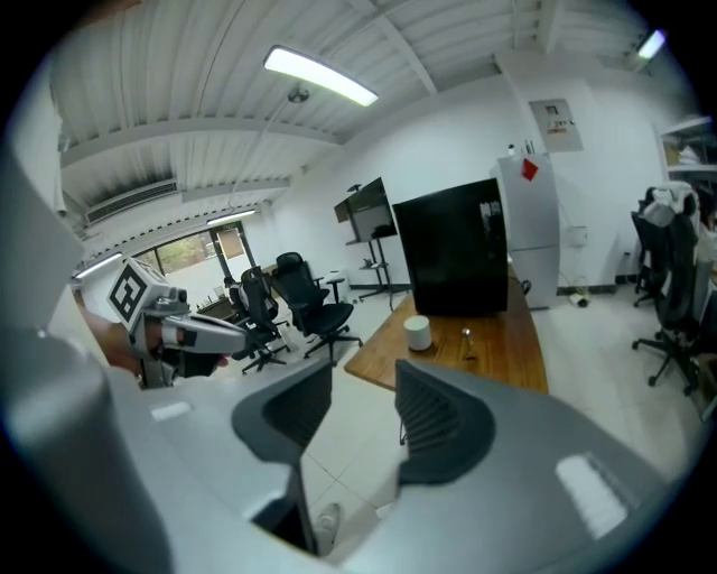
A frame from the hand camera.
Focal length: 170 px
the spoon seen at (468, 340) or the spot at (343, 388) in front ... The spoon seen at (468, 340)
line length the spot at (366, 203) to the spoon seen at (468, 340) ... 2.00 m
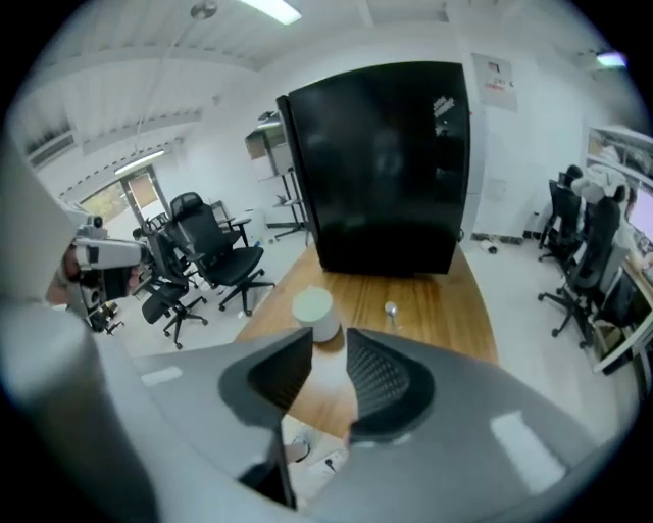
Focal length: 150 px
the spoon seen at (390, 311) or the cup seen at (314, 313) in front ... The cup
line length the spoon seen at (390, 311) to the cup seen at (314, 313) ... 0.18 m
